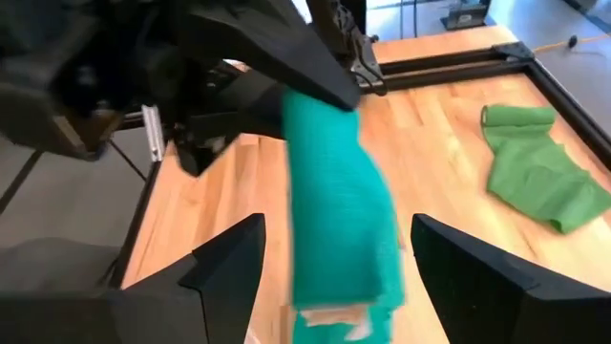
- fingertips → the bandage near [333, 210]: 1.3 centimeters
